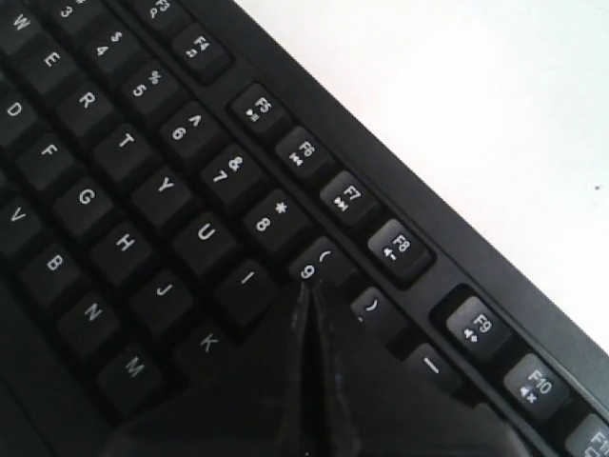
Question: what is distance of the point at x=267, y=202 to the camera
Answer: 132 millimeters

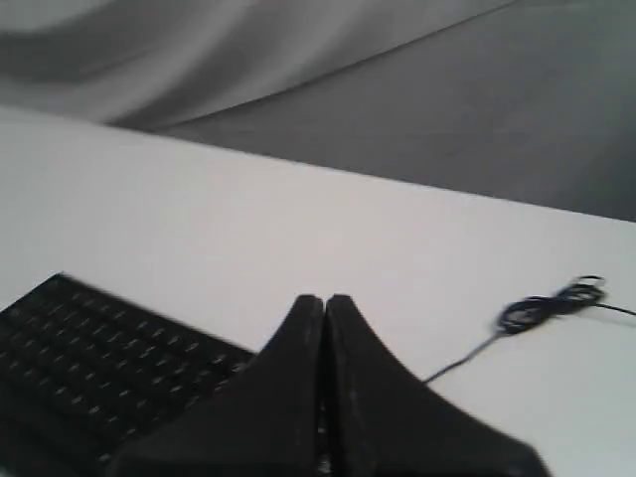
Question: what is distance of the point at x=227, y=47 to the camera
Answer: 1116 millimeters

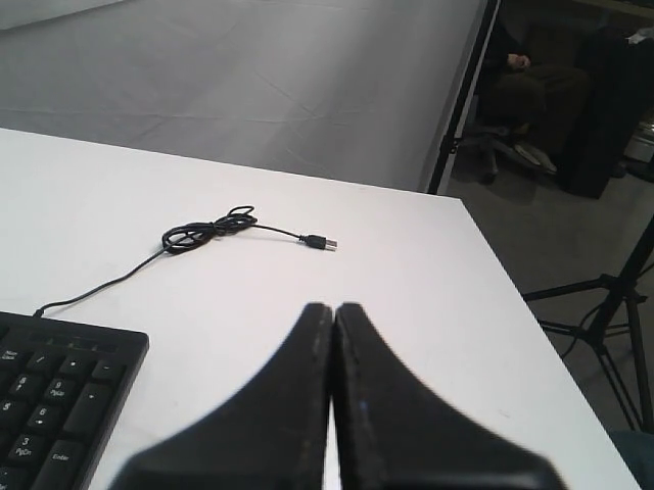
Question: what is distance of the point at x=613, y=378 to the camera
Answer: 1527 millimeters

